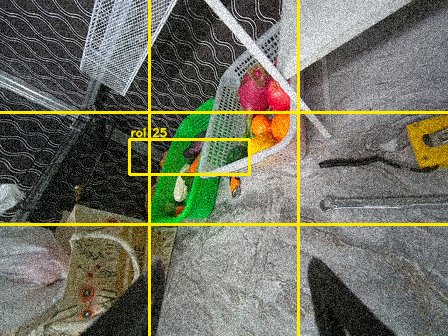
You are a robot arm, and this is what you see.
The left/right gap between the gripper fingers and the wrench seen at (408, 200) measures 21.5 centimetres right.
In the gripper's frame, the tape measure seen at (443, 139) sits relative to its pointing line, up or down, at 1.3 centimetres up.
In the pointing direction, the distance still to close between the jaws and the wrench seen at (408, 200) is 12.4 centimetres.
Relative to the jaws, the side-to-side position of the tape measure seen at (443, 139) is 23.9 centimetres right.
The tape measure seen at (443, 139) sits 21.4 centimetres from the camera.
